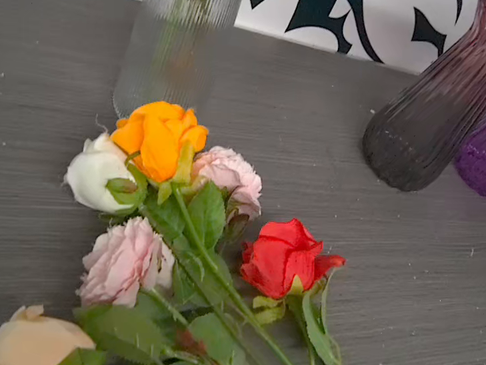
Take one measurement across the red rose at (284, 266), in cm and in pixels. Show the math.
True size ≈ 5.8 cm
Edges: (262, 293), (311, 235)
Apparent size = √((311 − 262)² + (293 − 235)²) = 76 px
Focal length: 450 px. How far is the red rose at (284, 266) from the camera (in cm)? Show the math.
Distance from the camera = focal length × true size ÷ apparent size = 450 × 5.8 ÷ 76 = 34.3 cm
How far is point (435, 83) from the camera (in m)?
0.474
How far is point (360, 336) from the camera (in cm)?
39.2
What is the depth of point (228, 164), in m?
0.365
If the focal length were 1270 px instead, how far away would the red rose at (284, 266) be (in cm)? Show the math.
Distance from the camera = focal length × true size ÷ apparent size = 1270 × 5.8 ÷ 76 = 96.9 cm
